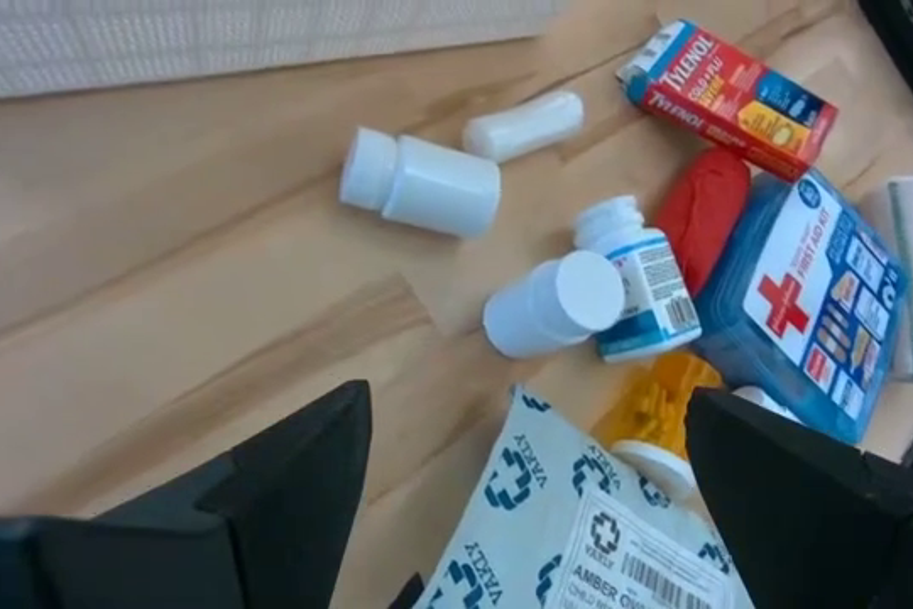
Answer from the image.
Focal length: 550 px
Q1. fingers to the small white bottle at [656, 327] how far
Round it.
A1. 20 centimetres

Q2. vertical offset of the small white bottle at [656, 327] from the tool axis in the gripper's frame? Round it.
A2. down: 5 centimetres

